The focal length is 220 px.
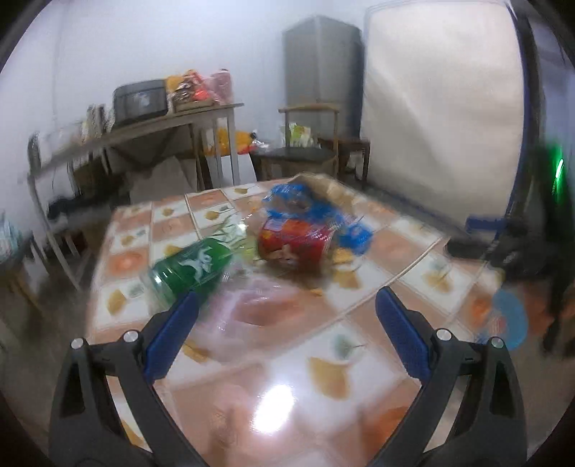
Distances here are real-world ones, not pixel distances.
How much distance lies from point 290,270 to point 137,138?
5.912 feet

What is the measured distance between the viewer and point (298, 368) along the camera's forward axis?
0.572 ft

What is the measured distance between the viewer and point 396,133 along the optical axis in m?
1.482

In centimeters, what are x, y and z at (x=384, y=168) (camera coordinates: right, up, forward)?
(80.7, 51.7, 168.4)

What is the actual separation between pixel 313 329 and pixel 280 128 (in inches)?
90.83

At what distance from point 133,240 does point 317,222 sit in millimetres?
361

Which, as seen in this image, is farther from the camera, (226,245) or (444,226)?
(444,226)

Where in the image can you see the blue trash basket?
(508, 323)

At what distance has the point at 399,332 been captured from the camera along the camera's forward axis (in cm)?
8.0

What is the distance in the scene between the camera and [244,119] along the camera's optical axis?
78.98 inches

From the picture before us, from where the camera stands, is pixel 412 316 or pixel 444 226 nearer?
pixel 412 316

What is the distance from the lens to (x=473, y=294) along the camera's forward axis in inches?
8.42

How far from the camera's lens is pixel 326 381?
16.1cm

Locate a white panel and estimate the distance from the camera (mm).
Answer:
(442, 119), 1107 mm

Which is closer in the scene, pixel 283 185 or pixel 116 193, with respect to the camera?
pixel 283 185

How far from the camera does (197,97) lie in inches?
33.37

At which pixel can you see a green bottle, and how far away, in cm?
(190, 269), 20.8 cm

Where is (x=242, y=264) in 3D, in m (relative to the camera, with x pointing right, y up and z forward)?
(-0.053, -0.040, 0.249)

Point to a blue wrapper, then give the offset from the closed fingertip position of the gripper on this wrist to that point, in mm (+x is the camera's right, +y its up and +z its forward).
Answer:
(316, 208), offset (41, 65, 183)

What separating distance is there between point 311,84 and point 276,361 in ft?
6.709

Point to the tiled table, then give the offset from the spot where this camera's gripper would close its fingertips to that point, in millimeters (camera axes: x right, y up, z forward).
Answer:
(359, 345), offset (72, -80, 61)

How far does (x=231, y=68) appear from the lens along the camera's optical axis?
5.479 feet
